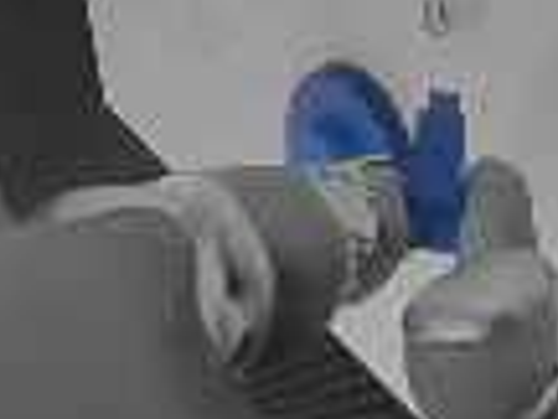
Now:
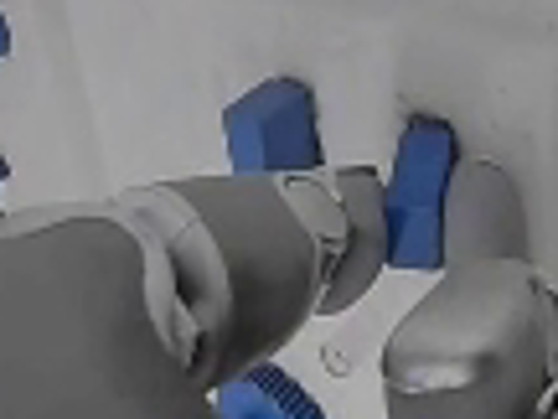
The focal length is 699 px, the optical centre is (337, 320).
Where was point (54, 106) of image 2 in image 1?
out of view
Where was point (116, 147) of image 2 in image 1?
out of view
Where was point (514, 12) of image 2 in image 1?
out of view
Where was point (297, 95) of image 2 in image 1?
out of view
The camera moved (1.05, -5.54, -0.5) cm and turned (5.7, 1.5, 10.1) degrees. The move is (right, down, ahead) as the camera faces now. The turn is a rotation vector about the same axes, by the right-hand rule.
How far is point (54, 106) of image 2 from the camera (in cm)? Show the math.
Match in image 1: out of view, so can't triangulate
Estimated depth ≈ 23.4 cm
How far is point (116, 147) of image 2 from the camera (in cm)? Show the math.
Match in image 1: out of view, so can't triangulate
Estimated depth ≈ 23.6 cm
